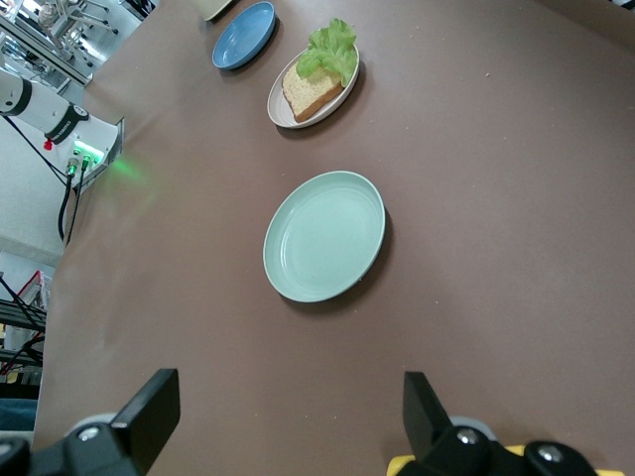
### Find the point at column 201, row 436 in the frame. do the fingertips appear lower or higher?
higher

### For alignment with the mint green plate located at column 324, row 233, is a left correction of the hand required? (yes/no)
no

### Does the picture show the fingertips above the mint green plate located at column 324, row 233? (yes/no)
no

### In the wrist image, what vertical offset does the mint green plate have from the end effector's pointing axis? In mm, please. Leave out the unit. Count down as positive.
-23

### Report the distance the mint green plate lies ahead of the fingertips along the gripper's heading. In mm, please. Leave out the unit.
397

